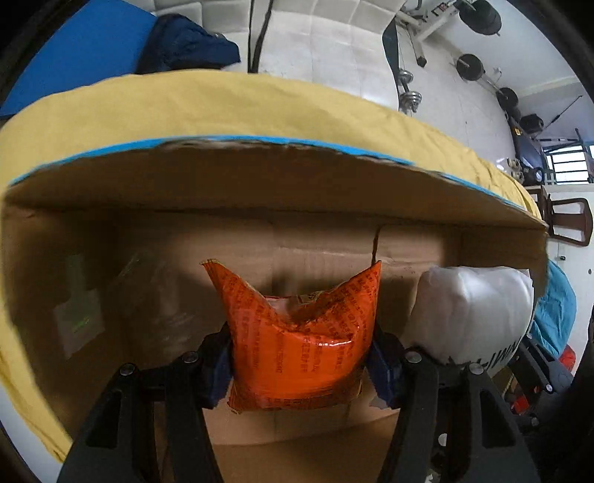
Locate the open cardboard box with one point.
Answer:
[260, 186]

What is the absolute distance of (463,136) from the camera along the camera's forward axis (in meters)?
1.154

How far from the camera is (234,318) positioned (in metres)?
0.081

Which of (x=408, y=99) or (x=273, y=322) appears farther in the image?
(x=408, y=99)

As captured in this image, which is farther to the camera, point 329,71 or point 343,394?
point 329,71

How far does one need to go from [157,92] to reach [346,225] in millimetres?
202

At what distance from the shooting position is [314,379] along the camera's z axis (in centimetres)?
7.5

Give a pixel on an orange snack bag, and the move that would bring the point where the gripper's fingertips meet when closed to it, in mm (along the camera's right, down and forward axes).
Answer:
[301,334], offset (0, -7, -57)

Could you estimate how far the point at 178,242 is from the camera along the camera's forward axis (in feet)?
0.462

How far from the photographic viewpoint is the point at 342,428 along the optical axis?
0.200 metres

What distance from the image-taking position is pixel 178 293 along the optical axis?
0.143 meters

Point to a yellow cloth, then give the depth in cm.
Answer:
(223, 108), 14.9 cm

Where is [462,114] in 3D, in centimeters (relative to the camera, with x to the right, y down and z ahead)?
(123.1, -104.8, 115.3)

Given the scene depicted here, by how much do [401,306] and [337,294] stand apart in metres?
0.124

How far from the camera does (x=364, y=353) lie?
0.273 ft

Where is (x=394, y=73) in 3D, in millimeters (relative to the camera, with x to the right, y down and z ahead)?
(488, -932, 839)

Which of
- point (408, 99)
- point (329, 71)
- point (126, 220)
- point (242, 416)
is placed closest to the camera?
point (126, 220)

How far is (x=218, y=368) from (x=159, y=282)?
10.0 cm

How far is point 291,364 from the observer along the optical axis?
73 mm

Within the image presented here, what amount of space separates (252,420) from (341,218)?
20.5 centimetres
